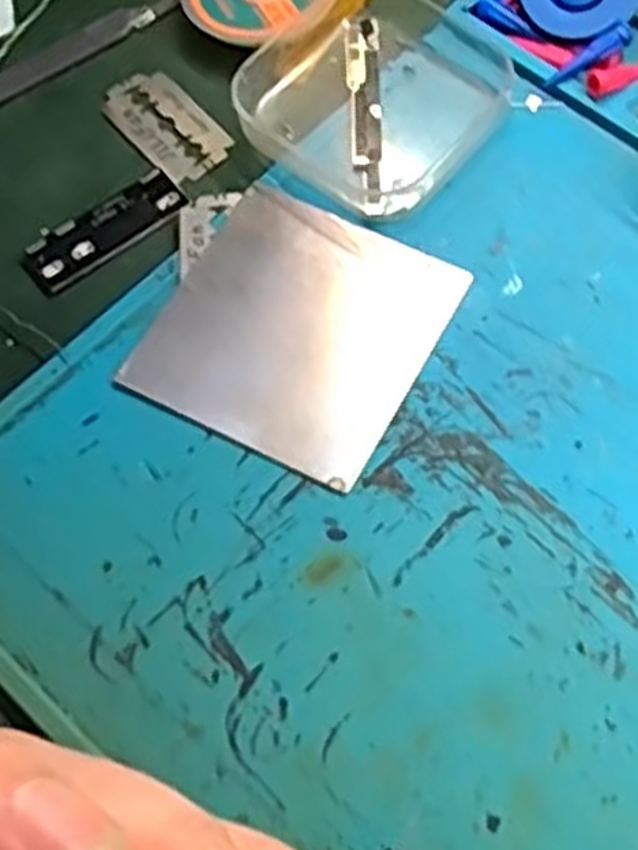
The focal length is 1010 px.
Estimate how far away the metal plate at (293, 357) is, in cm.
25.7
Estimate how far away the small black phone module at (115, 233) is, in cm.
27.0
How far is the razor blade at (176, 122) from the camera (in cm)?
28.7
